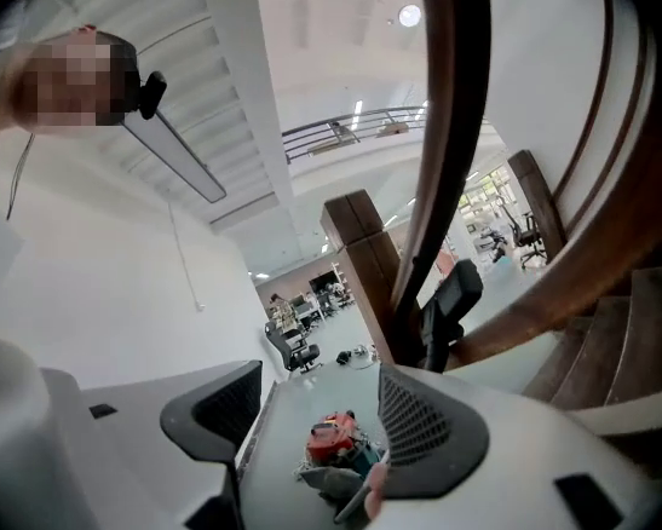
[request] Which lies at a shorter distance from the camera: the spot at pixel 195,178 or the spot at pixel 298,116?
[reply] the spot at pixel 195,178
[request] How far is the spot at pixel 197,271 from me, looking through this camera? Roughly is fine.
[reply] 1.7m
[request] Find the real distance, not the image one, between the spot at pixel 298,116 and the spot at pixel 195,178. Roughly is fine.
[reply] 2.6m
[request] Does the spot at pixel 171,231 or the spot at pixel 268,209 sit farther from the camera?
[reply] the spot at pixel 268,209
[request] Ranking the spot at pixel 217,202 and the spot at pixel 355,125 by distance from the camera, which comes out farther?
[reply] the spot at pixel 355,125
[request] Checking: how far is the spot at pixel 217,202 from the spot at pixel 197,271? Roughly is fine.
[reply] 1.0m
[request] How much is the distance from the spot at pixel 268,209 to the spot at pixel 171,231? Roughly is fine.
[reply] 1.4m
